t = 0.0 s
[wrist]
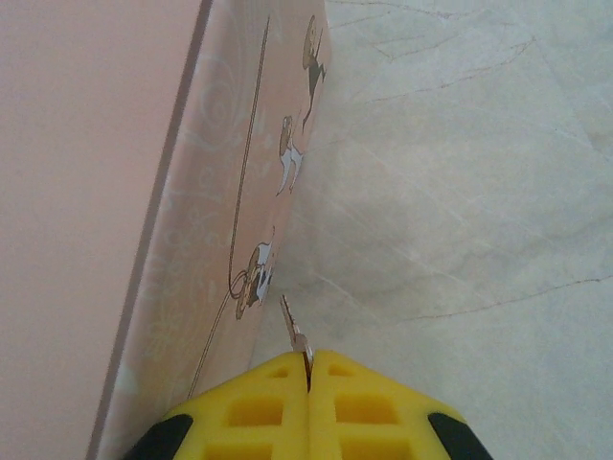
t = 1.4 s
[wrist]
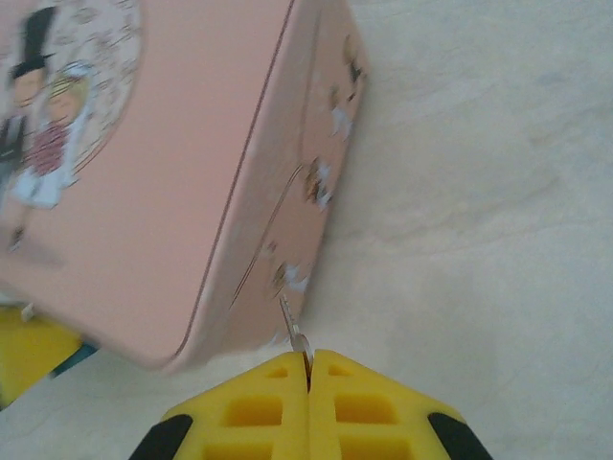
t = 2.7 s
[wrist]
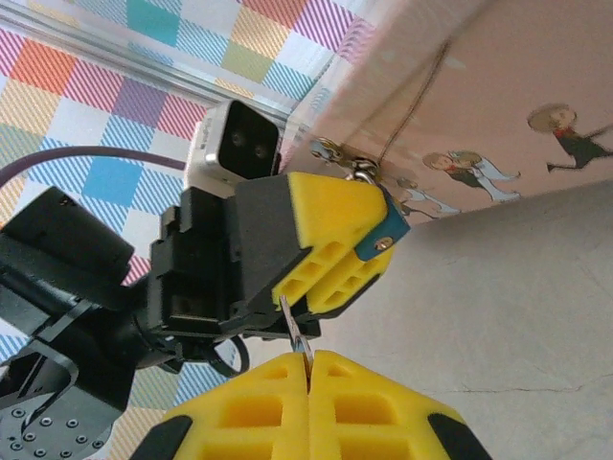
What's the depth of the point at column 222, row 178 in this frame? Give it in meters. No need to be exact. Roughly 0.21 m
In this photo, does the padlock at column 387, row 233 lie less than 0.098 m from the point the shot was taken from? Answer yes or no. No
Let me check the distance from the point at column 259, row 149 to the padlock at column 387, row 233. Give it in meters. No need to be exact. Roughly 0.10 m
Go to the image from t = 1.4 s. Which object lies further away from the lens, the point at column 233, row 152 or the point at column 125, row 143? The point at column 125, row 143
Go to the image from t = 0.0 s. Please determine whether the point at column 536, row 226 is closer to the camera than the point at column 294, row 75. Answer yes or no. No
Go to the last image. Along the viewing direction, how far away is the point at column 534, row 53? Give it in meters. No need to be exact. Roughly 0.09 m
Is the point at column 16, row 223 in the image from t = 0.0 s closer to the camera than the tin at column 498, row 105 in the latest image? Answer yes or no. Yes
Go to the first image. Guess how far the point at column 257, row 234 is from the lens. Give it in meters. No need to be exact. Roughly 0.10 m
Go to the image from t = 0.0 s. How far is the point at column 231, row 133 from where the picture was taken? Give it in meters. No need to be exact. Roughly 0.06 m
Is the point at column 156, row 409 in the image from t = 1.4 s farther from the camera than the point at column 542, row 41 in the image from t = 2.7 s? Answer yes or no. Yes
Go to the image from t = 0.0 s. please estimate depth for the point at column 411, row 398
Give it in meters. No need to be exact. Roughly 0.07 m
